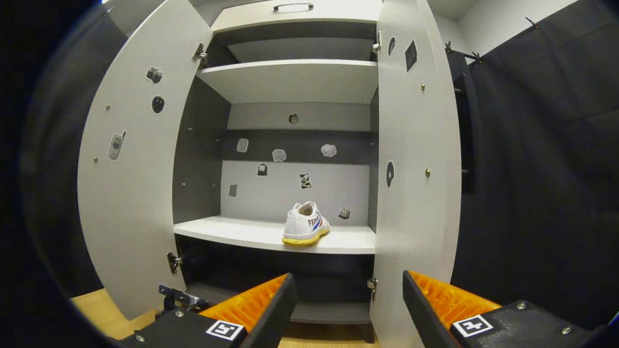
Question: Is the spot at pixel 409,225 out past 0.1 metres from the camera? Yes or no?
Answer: yes

